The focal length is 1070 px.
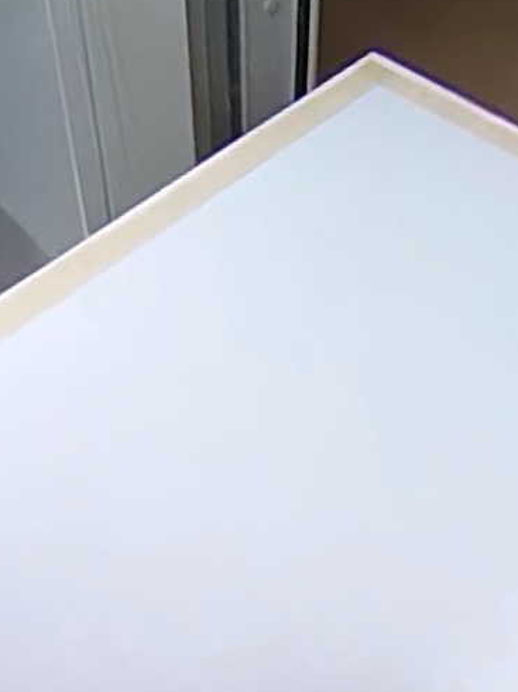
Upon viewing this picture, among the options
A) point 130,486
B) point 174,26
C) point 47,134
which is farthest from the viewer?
point 47,134

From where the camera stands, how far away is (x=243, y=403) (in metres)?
0.585

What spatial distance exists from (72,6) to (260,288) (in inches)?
8.92

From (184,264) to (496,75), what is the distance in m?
1.016

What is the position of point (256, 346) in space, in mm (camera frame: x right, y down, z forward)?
(-1, 1, 588)

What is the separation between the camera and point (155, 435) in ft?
1.892

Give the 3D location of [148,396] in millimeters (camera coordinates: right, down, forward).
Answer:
(-59, 27, 581)

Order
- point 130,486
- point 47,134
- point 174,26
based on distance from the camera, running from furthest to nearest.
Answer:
point 47,134
point 174,26
point 130,486

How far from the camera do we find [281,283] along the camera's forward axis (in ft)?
1.934

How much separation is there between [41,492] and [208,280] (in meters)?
0.142

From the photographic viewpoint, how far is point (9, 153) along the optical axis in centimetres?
121.1

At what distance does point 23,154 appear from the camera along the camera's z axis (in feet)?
3.980

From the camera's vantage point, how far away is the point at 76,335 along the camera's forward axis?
0.557m

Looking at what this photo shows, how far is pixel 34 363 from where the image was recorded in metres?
0.545

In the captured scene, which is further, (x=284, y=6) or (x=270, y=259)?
(x=284, y=6)

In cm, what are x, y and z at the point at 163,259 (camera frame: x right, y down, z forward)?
(-5.1, -4.6, 58.0)

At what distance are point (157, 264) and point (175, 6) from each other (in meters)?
0.205

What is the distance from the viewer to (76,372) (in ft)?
1.828

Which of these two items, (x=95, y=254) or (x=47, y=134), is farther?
(x=47, y=134)

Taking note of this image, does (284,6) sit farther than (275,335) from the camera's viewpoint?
Yes

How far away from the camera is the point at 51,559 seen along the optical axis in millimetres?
560

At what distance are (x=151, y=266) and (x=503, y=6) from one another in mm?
1118

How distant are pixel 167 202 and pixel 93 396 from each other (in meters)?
0.118
